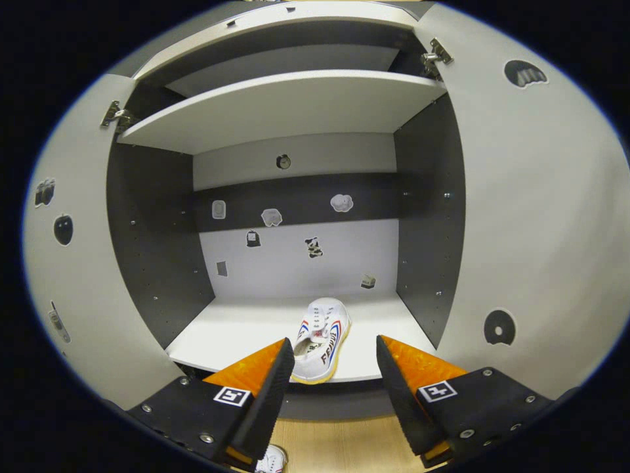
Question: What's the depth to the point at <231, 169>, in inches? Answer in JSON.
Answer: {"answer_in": 17.7}

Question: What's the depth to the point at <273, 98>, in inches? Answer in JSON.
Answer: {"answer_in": 9.3}

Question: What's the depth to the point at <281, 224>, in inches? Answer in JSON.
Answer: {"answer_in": 18.7}

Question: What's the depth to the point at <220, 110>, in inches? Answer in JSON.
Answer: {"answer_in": 9.4}

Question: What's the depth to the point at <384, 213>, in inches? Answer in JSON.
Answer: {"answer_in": 17.9}

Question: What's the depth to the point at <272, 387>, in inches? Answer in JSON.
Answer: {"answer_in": 3.2}

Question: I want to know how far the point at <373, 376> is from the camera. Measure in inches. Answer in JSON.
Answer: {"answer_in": 9.5}

